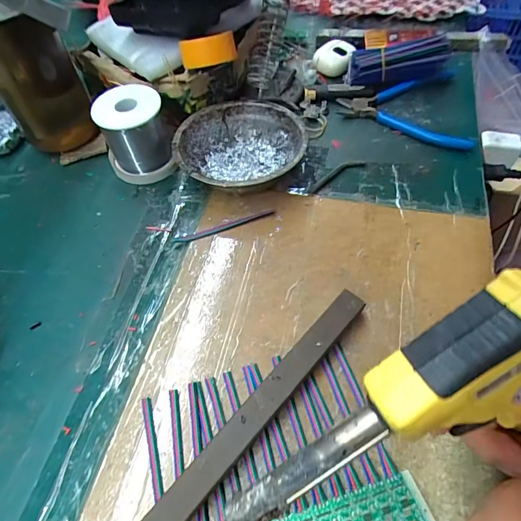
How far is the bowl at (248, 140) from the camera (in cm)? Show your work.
Opposite edges: (173, 156), (307, 134)
Real size across the line of sight: about 13.6 cm
Size in pixels = sqrt((307 - 173)^2 + (156 - 134)^2) = 136 px
Focal length: about 380 px
Distance = focal length * real size / size in pixels = 380 * 13.6 / 136 = 38.0 cm
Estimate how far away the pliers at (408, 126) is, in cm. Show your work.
Opposite edges: (337, 101), (452, 75)
Real size across the line of sight: about 13.5 cm
Size in pixels = sqrt((452 - 337)^2 + (101 - 75)^2) = 118 px
Distance = focal length * real size / size in pixels = 380 * 13.5 / 118 = 43.5 cm
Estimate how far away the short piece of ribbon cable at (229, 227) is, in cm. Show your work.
Opposite edges: (174, 241), (275, 212)
Real size across the line of sight: about 9.8 cm
Size in pixels = sqrt((275 - 174)^2 + (241 - 212)^2) = 105 px
Distance = focal length * real size / size in pixels = 380 * 9.8 / 105 = 35.5 cm
